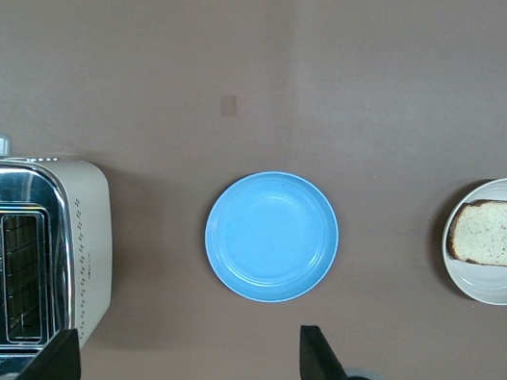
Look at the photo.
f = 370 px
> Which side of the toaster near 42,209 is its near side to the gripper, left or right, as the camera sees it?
right
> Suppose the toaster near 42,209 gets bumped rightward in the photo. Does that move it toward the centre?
yes
